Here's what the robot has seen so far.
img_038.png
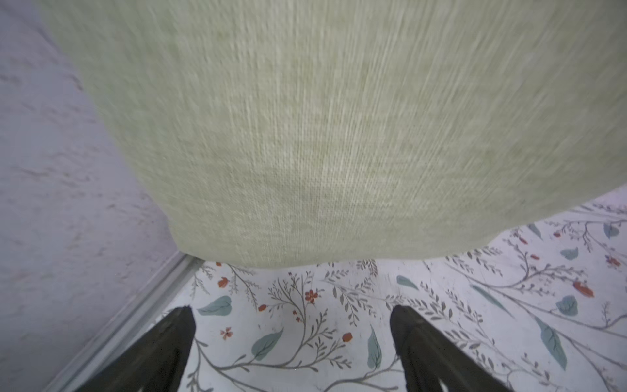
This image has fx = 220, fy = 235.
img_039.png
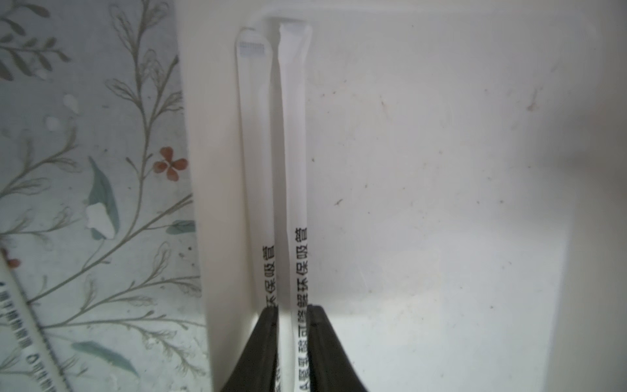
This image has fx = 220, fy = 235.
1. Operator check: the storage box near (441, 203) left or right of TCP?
right
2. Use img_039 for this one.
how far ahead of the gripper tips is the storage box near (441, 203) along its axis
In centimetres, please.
2.7
